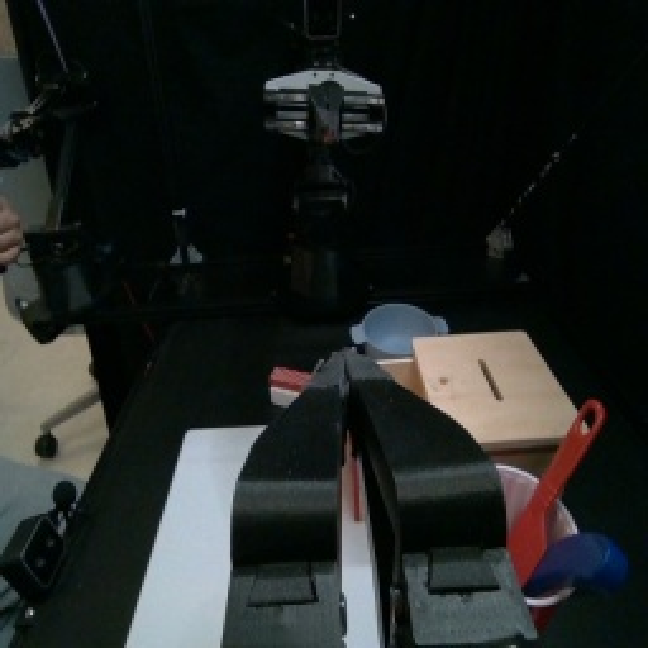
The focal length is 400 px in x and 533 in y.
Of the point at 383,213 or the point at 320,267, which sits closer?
the point at 320,267

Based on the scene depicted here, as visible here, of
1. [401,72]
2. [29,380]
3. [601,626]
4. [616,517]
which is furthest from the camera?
[29,380]

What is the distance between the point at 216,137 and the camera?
2.559 ft

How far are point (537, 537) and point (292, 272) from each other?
51.1 centimetres

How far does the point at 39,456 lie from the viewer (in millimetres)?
1411

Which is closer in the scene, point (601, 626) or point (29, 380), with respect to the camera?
point (601, 626)

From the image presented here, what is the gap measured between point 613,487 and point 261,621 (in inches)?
20.93

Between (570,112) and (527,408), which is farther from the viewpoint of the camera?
(570,112)

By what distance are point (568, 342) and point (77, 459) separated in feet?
5.074

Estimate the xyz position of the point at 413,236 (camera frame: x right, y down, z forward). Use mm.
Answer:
(197, -149, 893)

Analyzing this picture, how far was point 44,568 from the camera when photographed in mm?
367

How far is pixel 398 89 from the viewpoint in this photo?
0.780 meters

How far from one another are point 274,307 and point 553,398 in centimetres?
45.0

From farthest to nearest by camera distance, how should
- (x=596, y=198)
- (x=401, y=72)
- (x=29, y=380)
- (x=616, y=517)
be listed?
(x=29, y=380), (x=401, y=72), (x=596, y=198), (x=616, y=517)

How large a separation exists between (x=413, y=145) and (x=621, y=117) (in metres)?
0.355

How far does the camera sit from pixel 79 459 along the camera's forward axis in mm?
1415

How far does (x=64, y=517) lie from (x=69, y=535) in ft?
0.055

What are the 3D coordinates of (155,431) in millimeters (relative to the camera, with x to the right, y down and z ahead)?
(-224, 105, 517)

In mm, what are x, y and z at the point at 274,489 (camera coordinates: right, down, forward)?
(-10, 23, 72)

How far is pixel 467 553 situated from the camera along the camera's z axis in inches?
2.78

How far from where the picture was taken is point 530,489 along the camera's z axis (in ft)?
1.108

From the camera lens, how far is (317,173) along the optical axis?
2.054ft

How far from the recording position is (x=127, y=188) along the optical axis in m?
0.805
